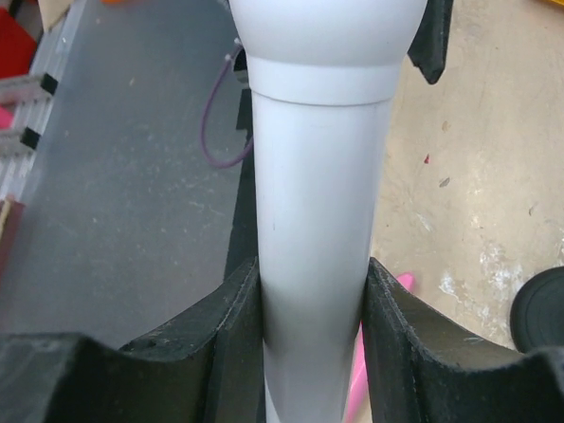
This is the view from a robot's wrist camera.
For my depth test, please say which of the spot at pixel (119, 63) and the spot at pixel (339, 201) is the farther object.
spot at pixel (119, 63)
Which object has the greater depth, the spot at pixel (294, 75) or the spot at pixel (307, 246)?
spot at pixel (307, 246)
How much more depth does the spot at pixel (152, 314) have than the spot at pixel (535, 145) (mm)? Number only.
103
